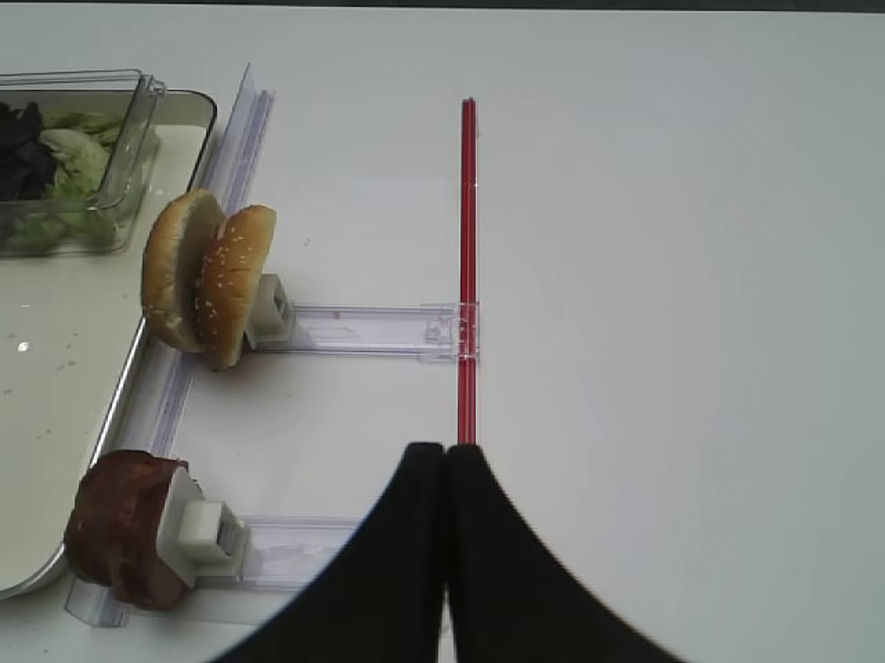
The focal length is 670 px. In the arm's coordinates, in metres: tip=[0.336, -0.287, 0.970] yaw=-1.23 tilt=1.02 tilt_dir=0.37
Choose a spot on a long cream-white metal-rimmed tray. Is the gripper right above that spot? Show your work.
Long cream-white metal-rimmed tray: pixel (69, 442)
Where the gripper would land: below the image
Gap right in the image ≈ -0.210 m
Gap up in the image ≈ 0.116 m
Image right, in the arm's axes = (cos(yaw), sin(yaw)) = (cos(-1.23), sin(-1.23)) = (0.334, -0.942)
Image up, in the arm's axes = (-sin(yaw), cos(yaw)) = (0.942, 0.334)
Move = gap right × image right + gap up × image up = -0.210 × (0.334, -0.942) + 0.116 × (0.942, 0.334) = (0.039, 0.237) m
Target = tip + move = (0.336, -0.287) + (0.039, 0.237) = (0.375, -0.050) m
Length of the move = √(0.039² + 0.237²) = 0.240 m
Lined up (within 0.02 m)? 0.240 ≥ 0.02, so no
